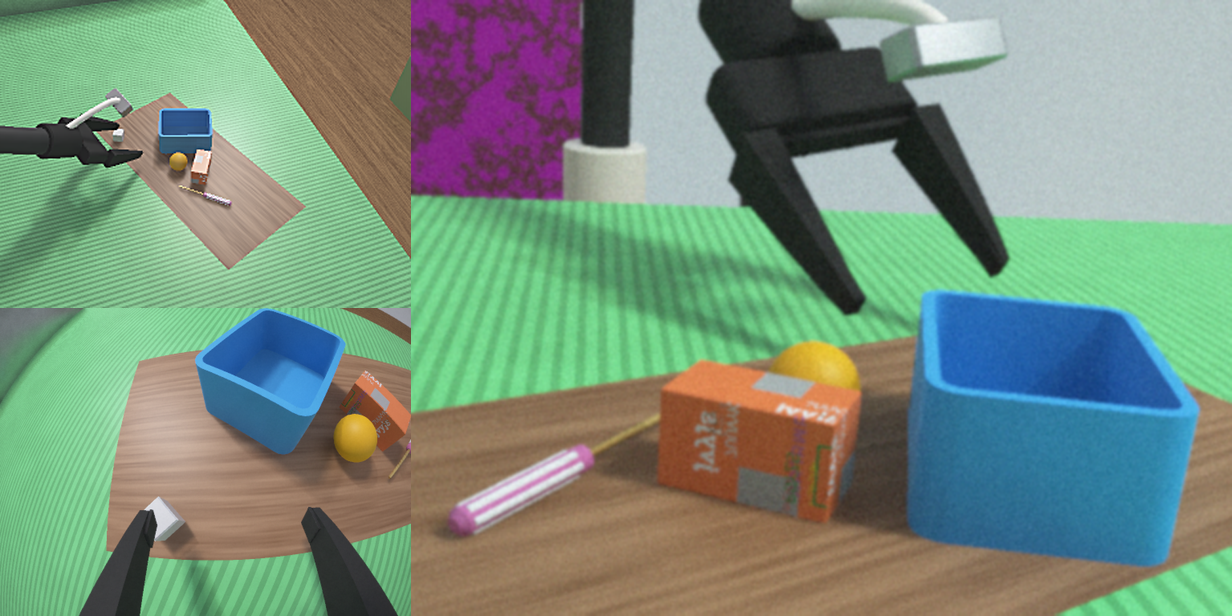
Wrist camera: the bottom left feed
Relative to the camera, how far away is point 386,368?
194 millimetres

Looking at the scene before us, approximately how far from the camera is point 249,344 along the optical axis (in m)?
0.189

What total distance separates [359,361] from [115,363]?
390 millimetres

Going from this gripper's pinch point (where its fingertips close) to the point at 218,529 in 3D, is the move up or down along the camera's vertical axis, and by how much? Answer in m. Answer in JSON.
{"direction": "down", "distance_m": 0.021}

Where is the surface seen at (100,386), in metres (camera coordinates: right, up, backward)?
(-0.158, 0.114, -0.244)

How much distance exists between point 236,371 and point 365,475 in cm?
18.3

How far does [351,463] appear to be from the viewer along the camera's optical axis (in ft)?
0.510

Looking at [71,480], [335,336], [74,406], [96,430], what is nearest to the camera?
[335,336]

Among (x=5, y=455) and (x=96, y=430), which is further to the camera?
(x=5, y=455)

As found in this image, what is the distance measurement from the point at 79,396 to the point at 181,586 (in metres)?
0.298

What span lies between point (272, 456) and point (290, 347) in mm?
147

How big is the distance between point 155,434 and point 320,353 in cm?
21.3

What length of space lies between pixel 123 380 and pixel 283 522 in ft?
0.866

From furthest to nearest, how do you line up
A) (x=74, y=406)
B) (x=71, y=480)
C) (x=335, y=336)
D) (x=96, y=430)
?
(x=74, y=406) → (x=96, y=430) → (x=71, y=480) → (x=335, y=336)

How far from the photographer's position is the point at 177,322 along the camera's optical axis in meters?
0.281

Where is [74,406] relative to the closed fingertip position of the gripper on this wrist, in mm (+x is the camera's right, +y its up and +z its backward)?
(-217, 120, -124)

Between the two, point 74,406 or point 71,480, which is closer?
point 71,480

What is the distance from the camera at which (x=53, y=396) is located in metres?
0.266

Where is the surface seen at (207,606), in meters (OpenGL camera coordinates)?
(0.002, -0.122, -0.131)

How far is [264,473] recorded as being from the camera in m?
0.166

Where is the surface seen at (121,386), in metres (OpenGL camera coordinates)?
(-0.116, 0.104, -0.234)

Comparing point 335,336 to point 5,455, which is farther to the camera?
point 5,455

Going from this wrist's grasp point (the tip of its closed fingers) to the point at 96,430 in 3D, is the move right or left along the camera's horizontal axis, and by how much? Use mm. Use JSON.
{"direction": "left", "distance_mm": 154}

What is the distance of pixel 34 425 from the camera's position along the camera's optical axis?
9.80 inches

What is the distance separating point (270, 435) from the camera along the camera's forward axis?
0.505 feet

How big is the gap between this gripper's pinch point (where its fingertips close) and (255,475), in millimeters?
62

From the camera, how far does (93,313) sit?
1.352 feet
